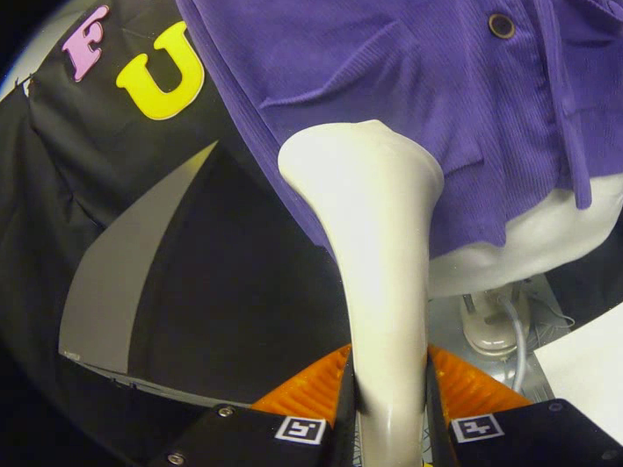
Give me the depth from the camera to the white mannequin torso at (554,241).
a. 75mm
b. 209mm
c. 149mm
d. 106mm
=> b
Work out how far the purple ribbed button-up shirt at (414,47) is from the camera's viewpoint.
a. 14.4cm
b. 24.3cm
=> a
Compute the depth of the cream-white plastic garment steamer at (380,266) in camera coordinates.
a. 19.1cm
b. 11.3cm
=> b
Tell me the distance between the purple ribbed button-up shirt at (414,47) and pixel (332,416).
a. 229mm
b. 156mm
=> a
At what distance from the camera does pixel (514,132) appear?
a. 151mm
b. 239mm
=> a
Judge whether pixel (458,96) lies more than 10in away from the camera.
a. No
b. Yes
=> a
